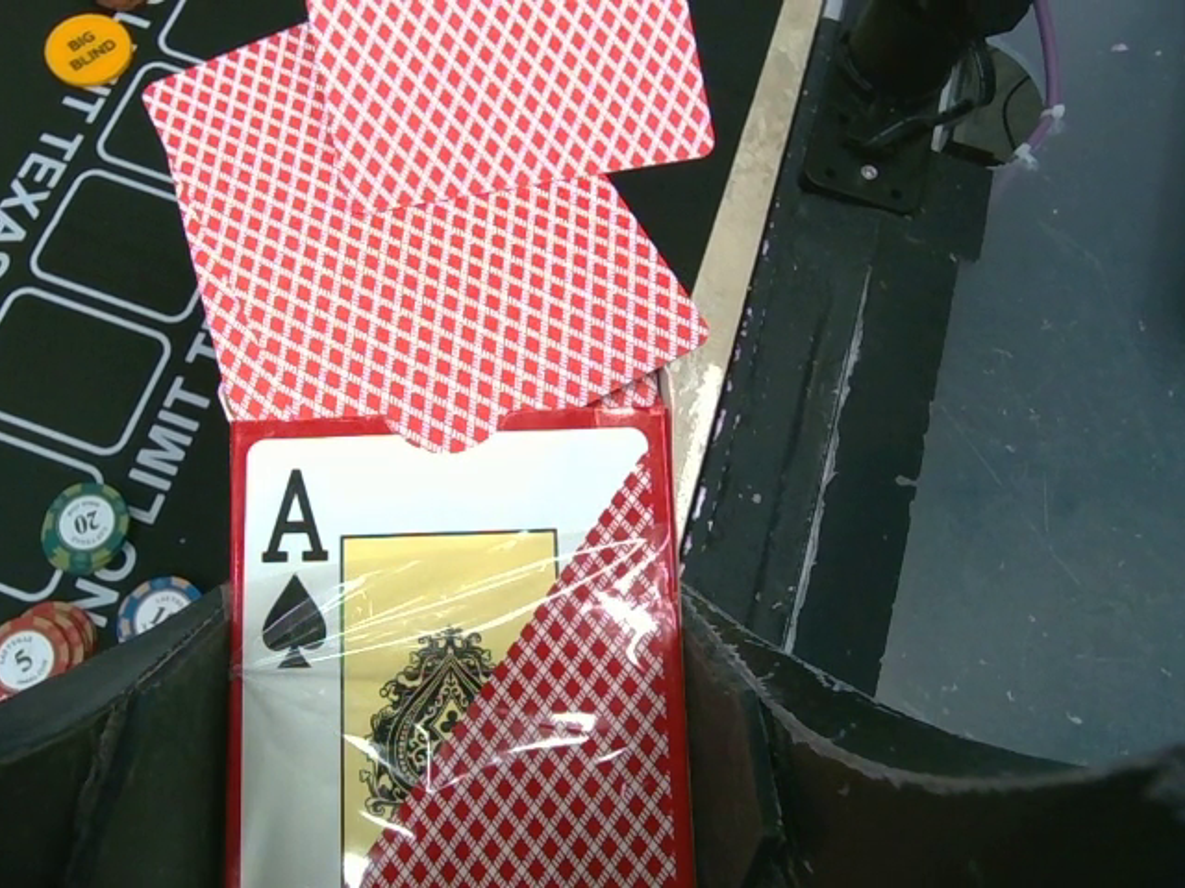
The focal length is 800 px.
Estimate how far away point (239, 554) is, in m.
0.111
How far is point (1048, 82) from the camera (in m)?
0.498
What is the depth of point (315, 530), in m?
0.111
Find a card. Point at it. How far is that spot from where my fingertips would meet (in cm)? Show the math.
Where the fingertips would meet: pixel (461, 581), depth ≈ 14.8 cm
Card: pixel (495, 93), depth ≈ 12.7 cm
Ahead = object depth - fingertip depth = 12.7 - 14.8 = -2.1 cm
Right of the fingertips ≈ 0.6 cm
Down from the fingertips ≈ -8.1 cm
Distance = √(ahead² + right² + down²) = √((-2.1)² + 0.6² + (-8.1)²) = 8.4 cm
